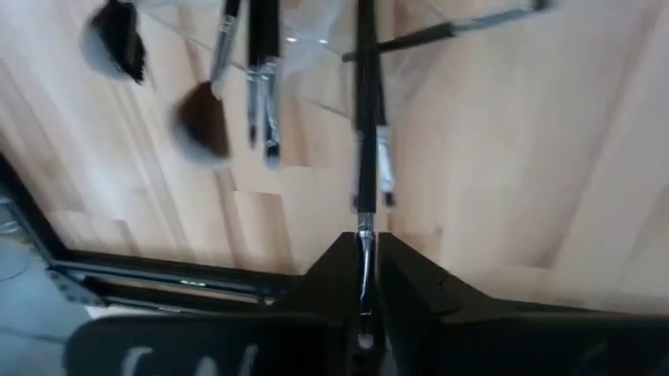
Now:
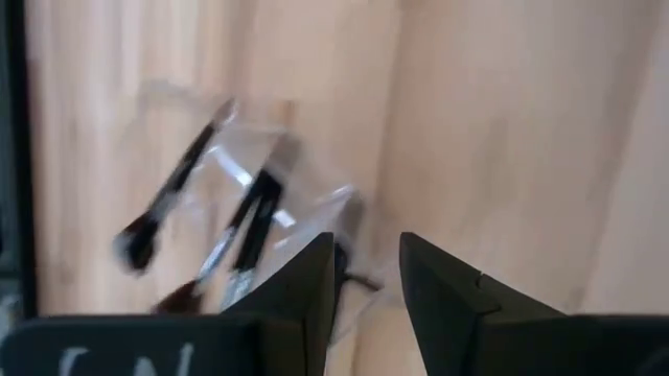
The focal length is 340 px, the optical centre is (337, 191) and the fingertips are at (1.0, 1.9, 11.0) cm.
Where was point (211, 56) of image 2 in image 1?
out of view
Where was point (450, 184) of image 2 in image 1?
out of view
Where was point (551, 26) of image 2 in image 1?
out of view
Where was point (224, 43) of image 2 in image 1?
out of view
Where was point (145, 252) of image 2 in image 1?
[131, 50]
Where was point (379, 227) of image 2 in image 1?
out of view
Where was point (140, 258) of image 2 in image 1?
[128, 59]
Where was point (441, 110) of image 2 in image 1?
out of view
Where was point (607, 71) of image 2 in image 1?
out of view
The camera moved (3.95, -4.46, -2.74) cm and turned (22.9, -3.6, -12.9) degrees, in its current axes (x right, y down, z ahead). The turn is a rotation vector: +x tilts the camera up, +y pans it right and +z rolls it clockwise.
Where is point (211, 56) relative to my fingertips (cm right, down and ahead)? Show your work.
Match in image 1: out of view, so can't triangulate
Depth by eye ≈ 27.6 cm
Right of the camera = (x - centre x) * depth / focal length = (211 - 337) * 27.6 / 340 = -10.2 cm
Down from the camera = (y - centre y) * depth / focal length = (56 - 191) * 27.6 / 340 = -11.0 cm
From the fingertips = (right, down, depth) - fingertips = (-10.2, -11.0, 27.6) - (1.0, 1.9, 11.0) = (-11.2, -12.9, 16.6) cm
Between the fingers? no
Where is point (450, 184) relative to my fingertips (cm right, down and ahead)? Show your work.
Match in image 1: out of view, so can't triangulate
Depth by eye ≈ 22.7 cm
Right of the camera = (x - centre x) * depth / focal length = (450 - 337) * 22.7 / 340 = 7.5 cm
Down from the camera = (y - centre y) * depth / focal length = (184 - 191) * 22.7 / 340 = -0.5 cm
From the fingertips = (right, down, depth) - fingertips = (7.5, -0.5, 22.7) - (1.0, 1.9, 11.0) = (6.5, -2.4, 11.7) cm
Between the fingers? no
